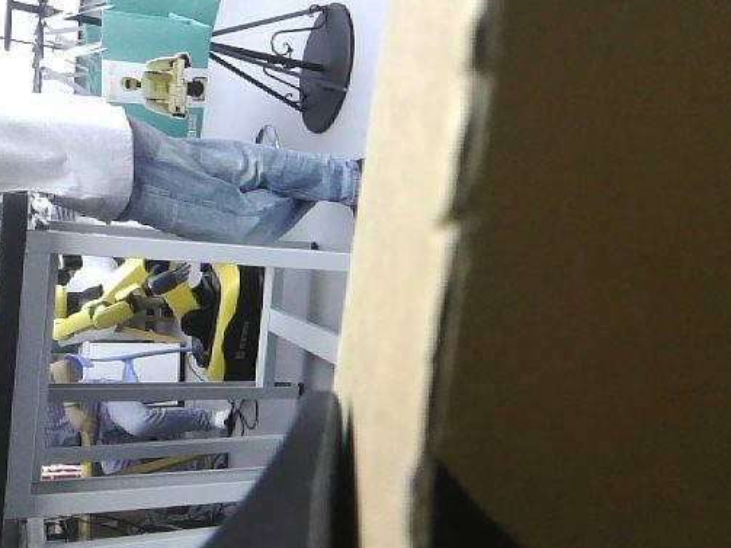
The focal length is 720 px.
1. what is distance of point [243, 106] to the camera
Somewhere near 352.3cm.
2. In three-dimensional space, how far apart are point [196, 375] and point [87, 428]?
54.1cm or so.
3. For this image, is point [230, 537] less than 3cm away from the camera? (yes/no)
no
